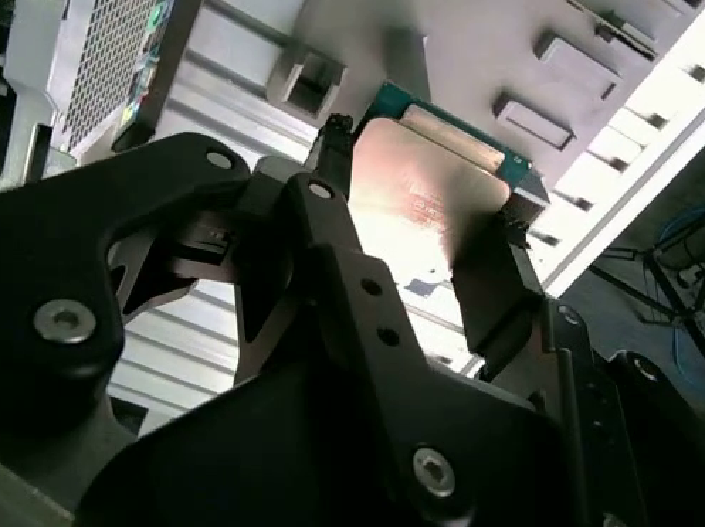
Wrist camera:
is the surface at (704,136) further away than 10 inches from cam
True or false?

true

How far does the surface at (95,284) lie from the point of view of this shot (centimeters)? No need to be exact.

around 7 centimeters

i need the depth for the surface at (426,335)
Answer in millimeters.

around 521 millimeters

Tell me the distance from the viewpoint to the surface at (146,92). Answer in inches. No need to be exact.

around 15 inches

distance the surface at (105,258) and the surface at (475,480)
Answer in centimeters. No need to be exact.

around 5 centimeters

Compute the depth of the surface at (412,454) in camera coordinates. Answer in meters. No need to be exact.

around 0.06 meters

